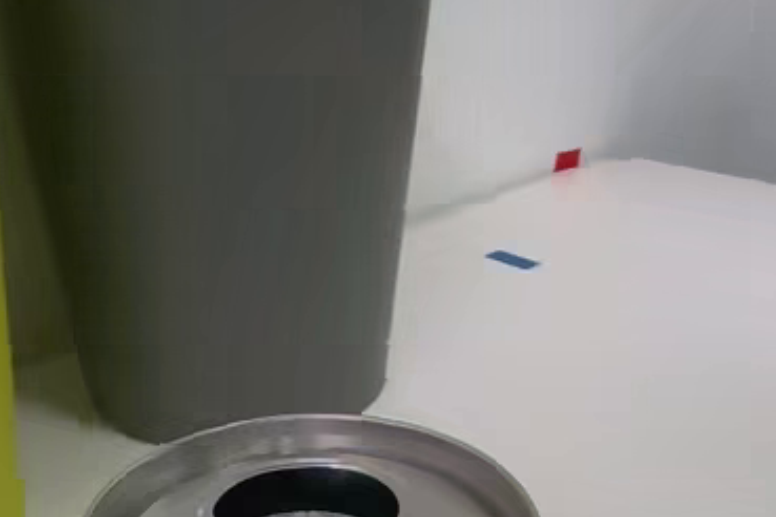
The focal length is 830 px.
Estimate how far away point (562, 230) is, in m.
0.649
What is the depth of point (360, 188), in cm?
34.7
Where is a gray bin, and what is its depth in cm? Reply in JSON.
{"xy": [221, 150], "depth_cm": 30.8}
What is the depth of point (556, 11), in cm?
70.2
